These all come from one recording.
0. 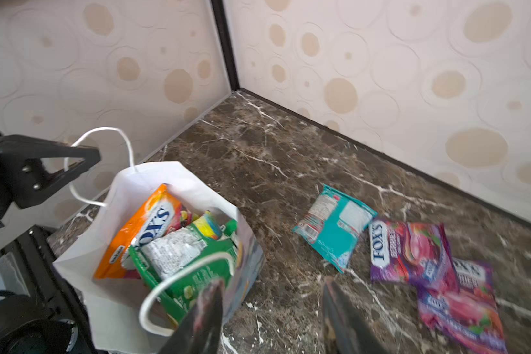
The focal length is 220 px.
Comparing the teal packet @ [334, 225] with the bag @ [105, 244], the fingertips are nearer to the bag.
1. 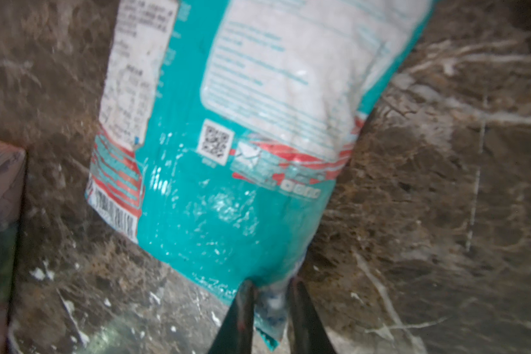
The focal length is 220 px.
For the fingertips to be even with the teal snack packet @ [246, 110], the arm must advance 1.0 cm.
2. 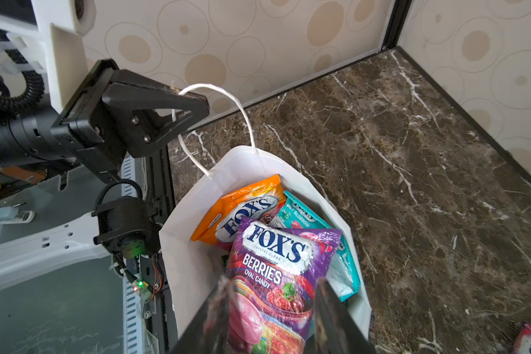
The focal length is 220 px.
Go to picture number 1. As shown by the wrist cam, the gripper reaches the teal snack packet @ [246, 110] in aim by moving up.
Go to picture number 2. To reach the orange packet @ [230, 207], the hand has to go left.
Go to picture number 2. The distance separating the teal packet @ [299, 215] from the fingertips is 17.3 cm.
